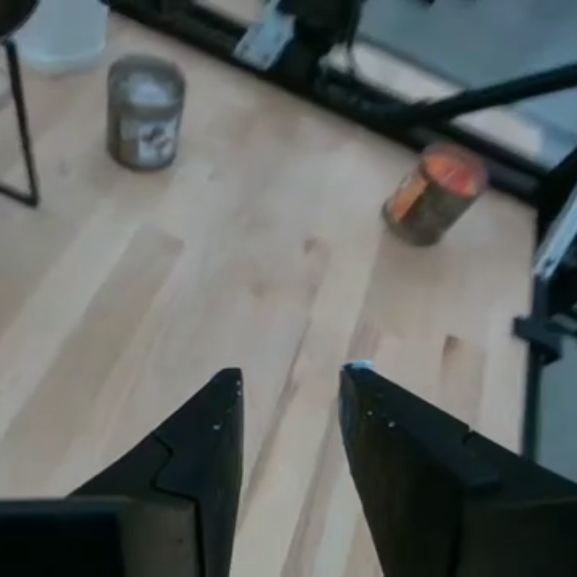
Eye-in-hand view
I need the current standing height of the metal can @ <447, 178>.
0.088 metres
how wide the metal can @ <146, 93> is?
0.069 metres
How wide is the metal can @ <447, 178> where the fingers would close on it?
0.064 metres
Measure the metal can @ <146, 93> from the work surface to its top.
0.087 metres
